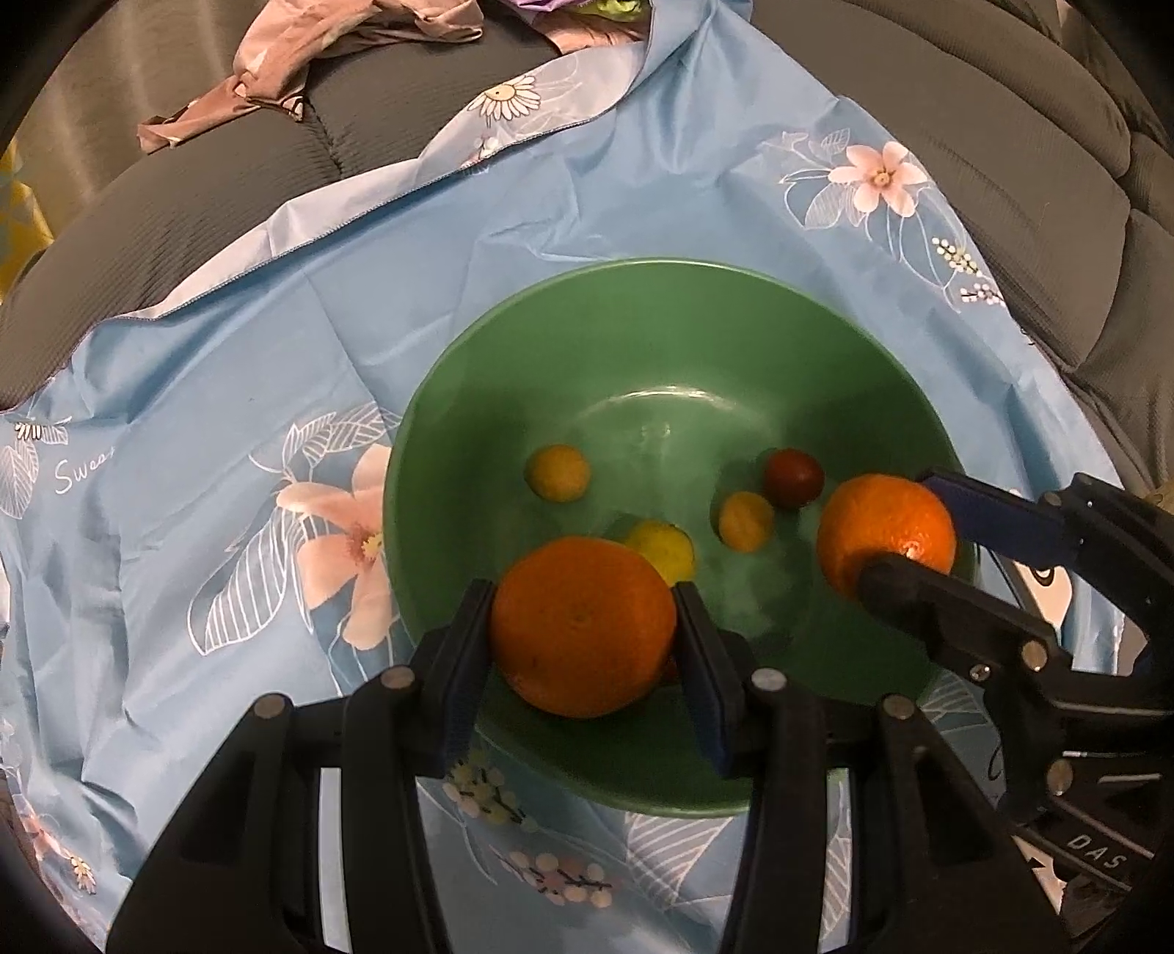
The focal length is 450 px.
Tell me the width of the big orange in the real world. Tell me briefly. About 4.1cm.
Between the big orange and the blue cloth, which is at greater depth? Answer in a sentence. The blue cloth is farther.
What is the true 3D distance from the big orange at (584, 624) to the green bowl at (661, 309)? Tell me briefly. roughly 15.5cm
